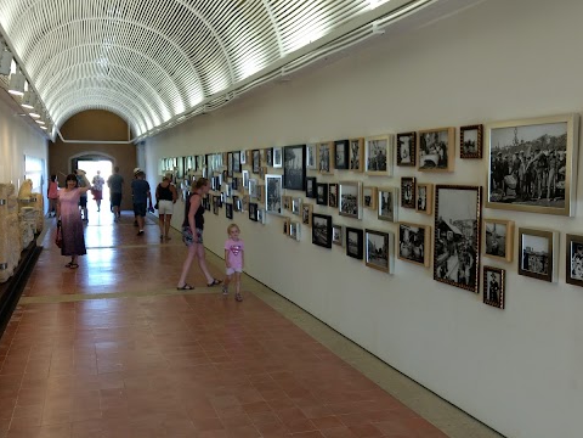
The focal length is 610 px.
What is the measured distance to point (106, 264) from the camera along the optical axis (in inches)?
545

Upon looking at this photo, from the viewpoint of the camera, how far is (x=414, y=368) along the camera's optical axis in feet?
20.6

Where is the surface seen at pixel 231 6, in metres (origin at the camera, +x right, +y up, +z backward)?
(-1.03, 3.64, -10.53)

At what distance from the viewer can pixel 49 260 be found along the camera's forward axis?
14460 mm

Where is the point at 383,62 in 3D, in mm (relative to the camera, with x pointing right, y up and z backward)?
(1017, 1732, -6820)

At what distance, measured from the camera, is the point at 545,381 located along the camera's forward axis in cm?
449

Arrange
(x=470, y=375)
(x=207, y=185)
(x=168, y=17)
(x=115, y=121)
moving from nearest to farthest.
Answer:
(x=470, y=375) → (x=207, y=185) → (x=168, y=17) → (x=115, y=121)

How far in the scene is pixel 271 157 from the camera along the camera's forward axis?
35.1 ft

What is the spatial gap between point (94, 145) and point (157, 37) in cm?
2035

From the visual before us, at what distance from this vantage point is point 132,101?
26.2 m

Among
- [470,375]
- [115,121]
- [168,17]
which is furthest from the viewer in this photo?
[115,121]

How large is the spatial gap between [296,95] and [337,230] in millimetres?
2609

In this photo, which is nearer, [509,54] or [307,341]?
[509,54]

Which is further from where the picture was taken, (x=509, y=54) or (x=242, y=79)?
(x=242, y=79)

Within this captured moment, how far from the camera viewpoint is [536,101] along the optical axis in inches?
179

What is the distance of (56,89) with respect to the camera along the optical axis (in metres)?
21.4

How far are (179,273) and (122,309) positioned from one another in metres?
3.35

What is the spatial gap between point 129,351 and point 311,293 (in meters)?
2.87

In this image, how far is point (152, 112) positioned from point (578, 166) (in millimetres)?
21621

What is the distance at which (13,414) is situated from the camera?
5.49 meters

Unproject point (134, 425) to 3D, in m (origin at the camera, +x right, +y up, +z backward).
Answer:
(-1.36, -1.78, -5.27)

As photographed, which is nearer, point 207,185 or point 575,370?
point 575,370

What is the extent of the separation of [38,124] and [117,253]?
661 centimetres
